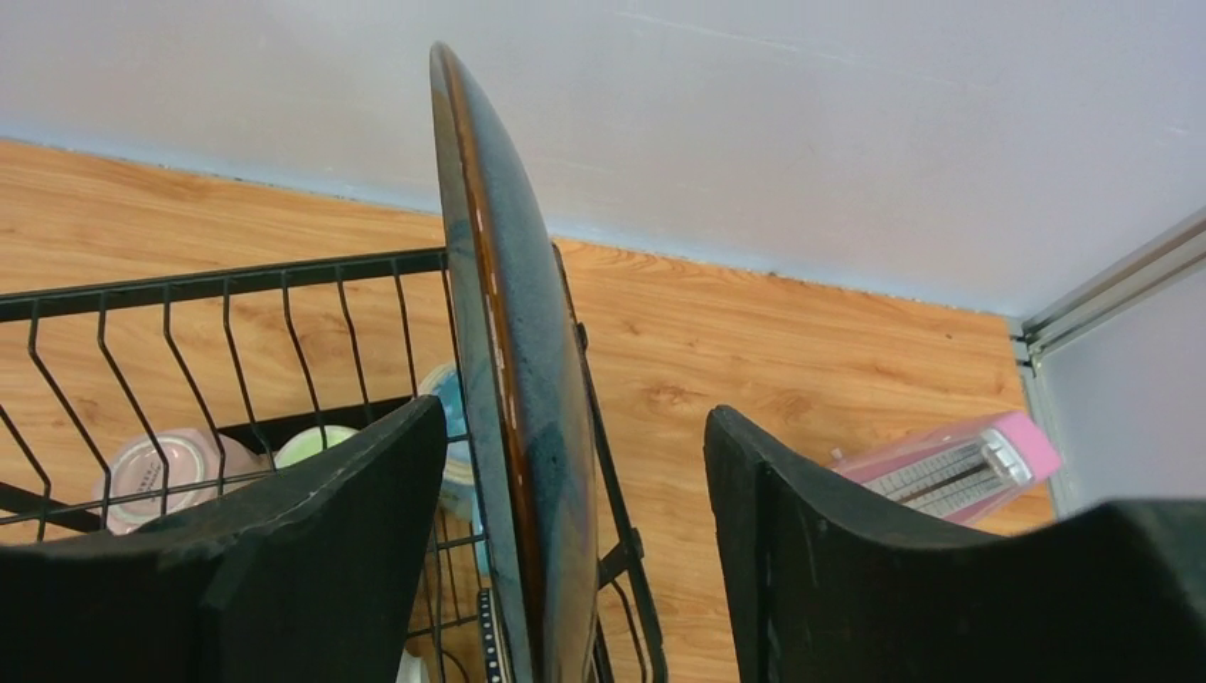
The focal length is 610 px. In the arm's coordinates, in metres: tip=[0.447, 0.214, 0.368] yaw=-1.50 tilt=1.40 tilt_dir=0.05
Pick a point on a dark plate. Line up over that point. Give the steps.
Dark plate: at (512, 326)
Spot straight below the gripper: (528, 596)
Gap right in the image ≈ -0.014 m
Gap up in the image ≈ -0.005 m (as if seen from straight overhead; perspective puts the point's pixel above the landing spot)
Image right, in the arm's axes = (cos(yaw), sin(yaw)) = (cos(-1.50), sin(-1.50)) = (0.071, -0.997)
Image up, in the arm's axes = (-sin(yaw), cos(yaw)) = (0.997, 0.071)
Move = gap right · image right + gap up · image up = -0.014 · (0.071, -0.997) + (-0.005) · (0.997, 0.071) = (-0.006, 0.014) m
Target = tip + move = (0.447, 0.214) + (-0.006, 0.014) = (0.441, 0.228) m
Distance to move = √((-0.006)² + 0.014²) = 0.015 m
Lined up already (within 0.02 m)? 0.015 < 0.02, so yes
